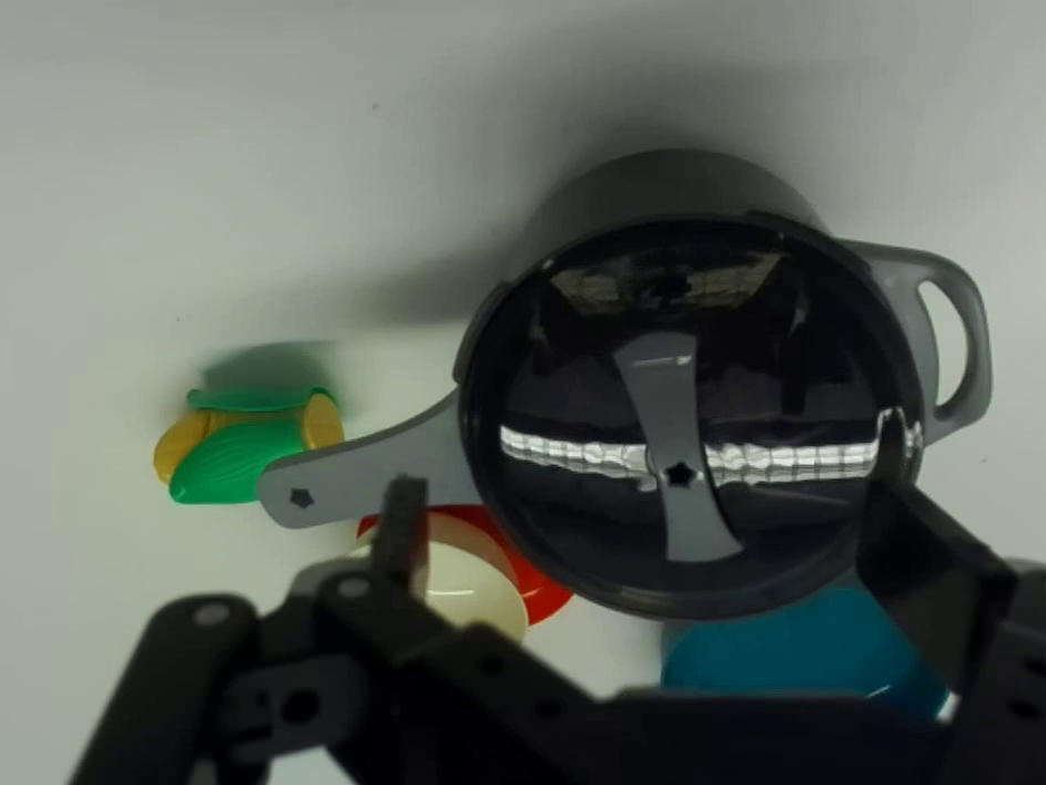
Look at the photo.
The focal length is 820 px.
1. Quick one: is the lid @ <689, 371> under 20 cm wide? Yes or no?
yes
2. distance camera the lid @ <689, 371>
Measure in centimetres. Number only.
19.2
